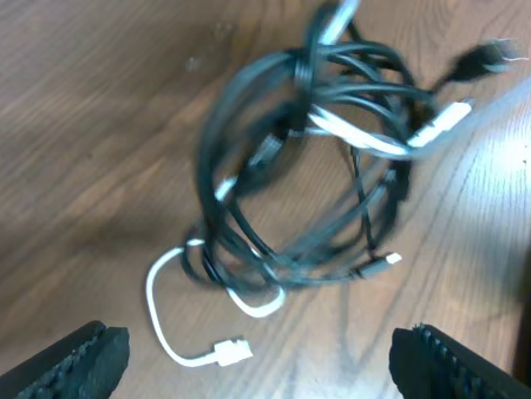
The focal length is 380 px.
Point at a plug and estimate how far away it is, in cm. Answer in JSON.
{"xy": [233, 352], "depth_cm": 29.0}
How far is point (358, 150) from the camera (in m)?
0.401
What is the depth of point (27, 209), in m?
0.288
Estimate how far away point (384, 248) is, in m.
0.368
